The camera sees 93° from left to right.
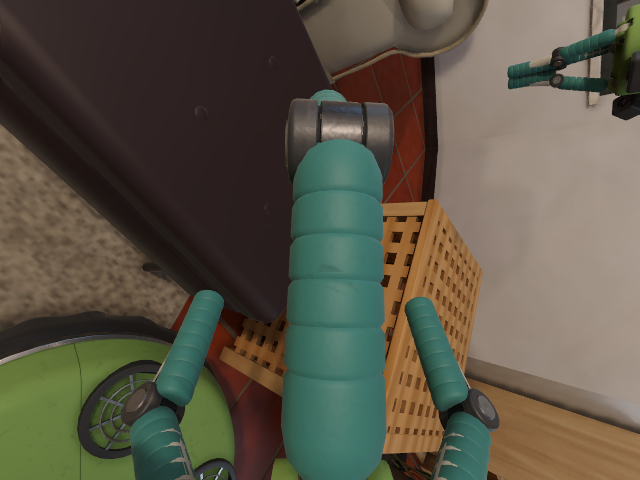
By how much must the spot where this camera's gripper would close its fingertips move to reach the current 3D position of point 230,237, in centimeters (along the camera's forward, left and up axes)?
(19.3, 9.4, 0.9)

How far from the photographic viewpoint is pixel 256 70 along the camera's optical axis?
33.9 cm

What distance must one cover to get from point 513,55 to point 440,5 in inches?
48.03

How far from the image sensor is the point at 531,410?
4.437 ft

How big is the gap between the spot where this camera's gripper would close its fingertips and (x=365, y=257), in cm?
9.1

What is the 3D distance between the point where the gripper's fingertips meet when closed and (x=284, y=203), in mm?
254

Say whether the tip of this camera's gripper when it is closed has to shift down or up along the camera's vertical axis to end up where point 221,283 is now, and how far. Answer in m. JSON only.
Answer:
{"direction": "down", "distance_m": 0.042}

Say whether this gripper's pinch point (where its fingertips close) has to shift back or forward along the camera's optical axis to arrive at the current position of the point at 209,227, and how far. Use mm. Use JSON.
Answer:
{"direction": "forward", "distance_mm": 175}

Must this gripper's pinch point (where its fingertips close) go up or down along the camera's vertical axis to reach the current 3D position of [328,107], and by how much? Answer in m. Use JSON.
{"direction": "up", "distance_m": 0.026}

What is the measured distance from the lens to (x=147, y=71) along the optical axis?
0.260 metres

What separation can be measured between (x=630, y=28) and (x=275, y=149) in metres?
0.367

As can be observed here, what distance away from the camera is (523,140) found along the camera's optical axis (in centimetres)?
141.2

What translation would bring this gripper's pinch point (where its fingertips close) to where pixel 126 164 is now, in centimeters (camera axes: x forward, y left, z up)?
(12.4, 16.1, 6.9)

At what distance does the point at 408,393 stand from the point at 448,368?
53.9cm

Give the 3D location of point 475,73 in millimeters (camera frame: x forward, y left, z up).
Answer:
(1493, -760, 814)

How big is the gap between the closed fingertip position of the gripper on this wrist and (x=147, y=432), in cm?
8.3

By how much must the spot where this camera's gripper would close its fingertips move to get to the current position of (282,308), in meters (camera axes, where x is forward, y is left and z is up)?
(0.252, 0.046, -0.080)

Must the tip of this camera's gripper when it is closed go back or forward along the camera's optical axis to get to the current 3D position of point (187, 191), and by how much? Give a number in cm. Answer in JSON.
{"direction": "forward", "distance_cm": 15.8}

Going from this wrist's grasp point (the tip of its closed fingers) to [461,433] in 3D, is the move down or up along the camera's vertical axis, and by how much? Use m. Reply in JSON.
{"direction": "down", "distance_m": 0.056}

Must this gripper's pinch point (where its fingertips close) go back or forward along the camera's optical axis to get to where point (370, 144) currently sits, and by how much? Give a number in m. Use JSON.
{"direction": "back", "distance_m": 0.086}
